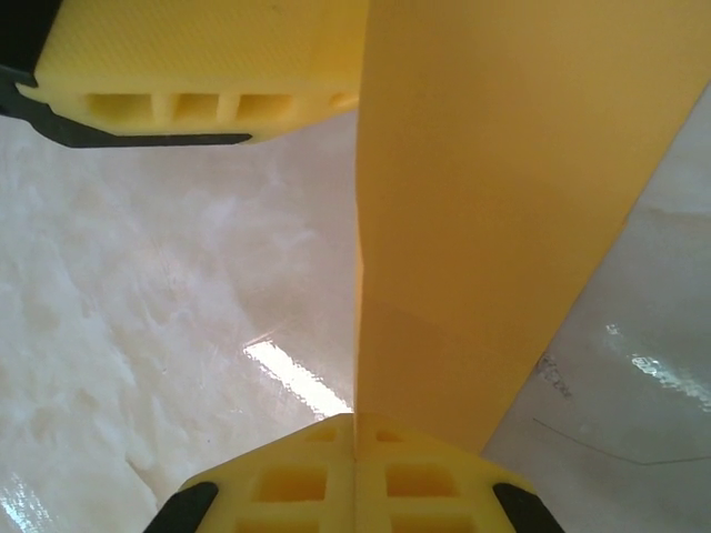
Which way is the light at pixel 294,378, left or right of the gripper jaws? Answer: left
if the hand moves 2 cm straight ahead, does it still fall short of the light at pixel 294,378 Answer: yes
